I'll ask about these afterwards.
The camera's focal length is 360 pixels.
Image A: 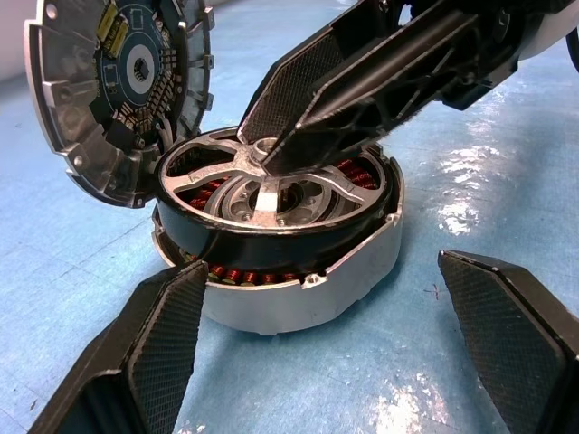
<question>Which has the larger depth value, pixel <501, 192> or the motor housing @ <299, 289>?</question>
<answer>pixel <501, 192></answer>
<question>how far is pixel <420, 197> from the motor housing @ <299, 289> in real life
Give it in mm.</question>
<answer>about 93 millimetres</answer>
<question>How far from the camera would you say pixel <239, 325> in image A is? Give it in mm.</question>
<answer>about 117 millimetres</answer>
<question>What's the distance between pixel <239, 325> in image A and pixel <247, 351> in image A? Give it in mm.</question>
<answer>about 12 millimetres</answer>
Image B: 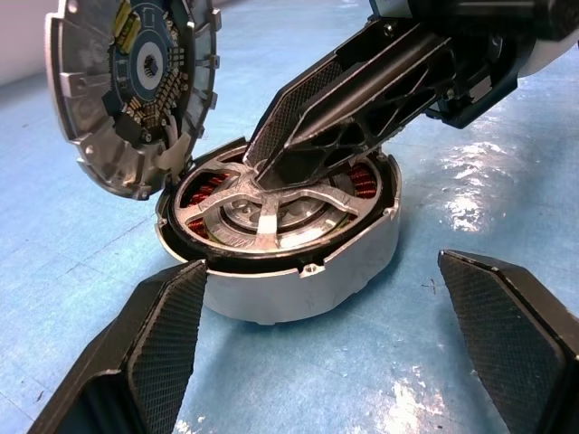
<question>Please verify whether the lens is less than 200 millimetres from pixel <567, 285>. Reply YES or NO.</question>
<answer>YES</answer>
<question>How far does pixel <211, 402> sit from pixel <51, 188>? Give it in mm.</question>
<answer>about 198 millimetres</answer>
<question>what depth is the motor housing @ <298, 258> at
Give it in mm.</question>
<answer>about 108 millimetres</answer>
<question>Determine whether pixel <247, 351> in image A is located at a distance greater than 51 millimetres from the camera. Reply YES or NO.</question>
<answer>YES</answer>
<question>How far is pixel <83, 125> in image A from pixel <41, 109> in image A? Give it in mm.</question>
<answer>about 12 millimetres</answer>
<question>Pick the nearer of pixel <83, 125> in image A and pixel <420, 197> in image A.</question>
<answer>pixel <83, 125> in image A</answer>
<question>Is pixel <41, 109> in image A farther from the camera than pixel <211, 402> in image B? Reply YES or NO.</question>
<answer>NO</answer>
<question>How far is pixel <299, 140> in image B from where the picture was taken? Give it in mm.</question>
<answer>about 110 millimetres</answer>
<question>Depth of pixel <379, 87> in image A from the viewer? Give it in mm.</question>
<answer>about 89 millimetres</answer>
